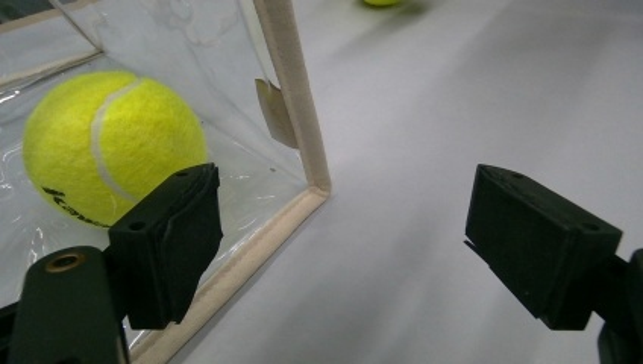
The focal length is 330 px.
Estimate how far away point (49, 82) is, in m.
0.248
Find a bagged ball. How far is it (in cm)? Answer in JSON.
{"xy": [106, 144], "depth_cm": 11.6}
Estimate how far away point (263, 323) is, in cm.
12.7
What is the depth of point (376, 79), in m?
0.230
